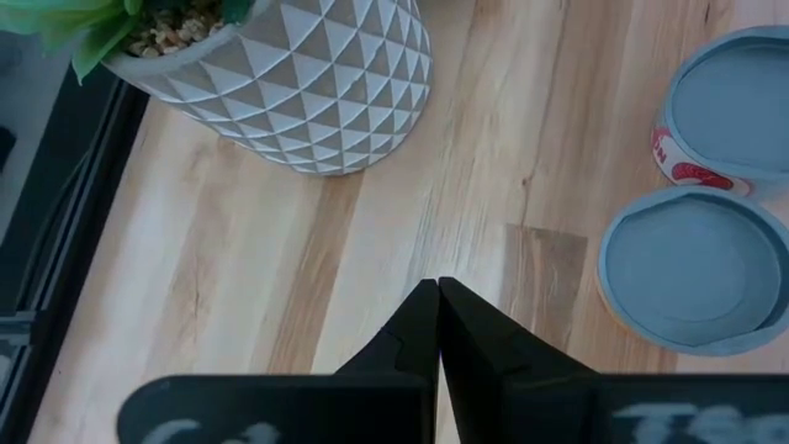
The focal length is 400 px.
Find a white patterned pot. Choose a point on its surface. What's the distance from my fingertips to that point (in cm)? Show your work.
Where the fingertips would meet: pixel (435, 296), depth: about 11.0 cm
White patterned pot: pixel (305, 80), depth: about 16.3 cm
Forward = object depth - fingertip depth = 16.3 - 11.0 = 5.3 cm
Right of the fingertips: about -4.8 cm
Down from the fingertips: about -7.9 cm
Total distance = sqrt(forward^2 + right^2 + down^2) = sqrt(5.3^2 + (-4.8)^2 + (-7.9)^2) = 10.7 cm
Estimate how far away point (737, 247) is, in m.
0.15
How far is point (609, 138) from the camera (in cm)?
20.3
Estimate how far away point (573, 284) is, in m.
0.20
